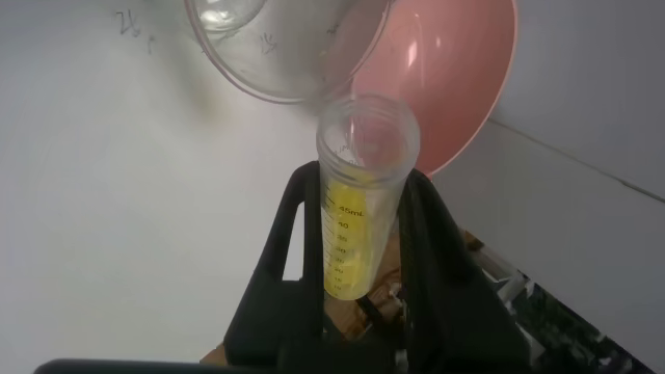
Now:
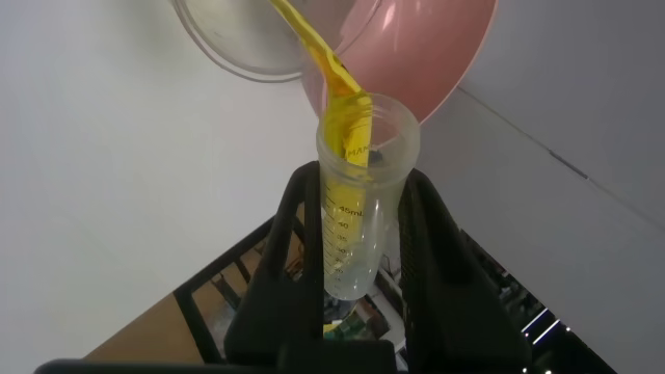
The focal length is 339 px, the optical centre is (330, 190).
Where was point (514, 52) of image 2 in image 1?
[550, 77]
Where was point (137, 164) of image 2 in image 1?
[185, 208]
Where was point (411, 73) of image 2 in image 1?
[442, 106]
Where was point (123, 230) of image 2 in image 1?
[172, 274]
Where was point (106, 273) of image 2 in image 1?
[157, 319]
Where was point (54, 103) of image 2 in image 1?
[117, 152]
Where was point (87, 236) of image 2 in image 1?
[141, 279]
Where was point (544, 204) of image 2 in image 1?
[618, 236]
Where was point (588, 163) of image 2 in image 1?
[661, 183]
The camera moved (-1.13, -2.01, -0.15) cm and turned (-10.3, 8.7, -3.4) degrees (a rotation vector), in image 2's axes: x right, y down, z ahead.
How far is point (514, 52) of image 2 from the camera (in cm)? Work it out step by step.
In image 1: (550, 77)
Lens distortion: small
Without the rotation = (550, 77) rotated by (10.3, -8.7, 3.4) degrees = (503, 30)
Shift in y = 30 - 52 = -22 px
Pixels from centre = 30 - 190 = -160 px
Depth = (focal length * move down - pixels from centre * move ahead) / shift = (339 * (-2.01) - (-160) * (-0.15)) / (-22) = (-681.39 - 24) / (-22) = -705.39 / (-22) = 32.1 cm
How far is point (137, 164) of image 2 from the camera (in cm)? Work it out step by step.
In image 1: (185, 208)
Lens distortion: small
Without the rotation = (185, 208) rotated by (10.3, -8.7, 3.4) degrees = (118, 135)
Shift in y = 135 - 164 = -29 px
Pixels from centre = 135 - 190 = -55 px
Depth = (focal length * move down - pixels from centre * move ahead) / shift = (339 * (-2.01) - (-55) * (-0.15)) / (-29) = (-681.39 - 8.25) / (-29) = -689.64 / (-29) = 23.8 cm
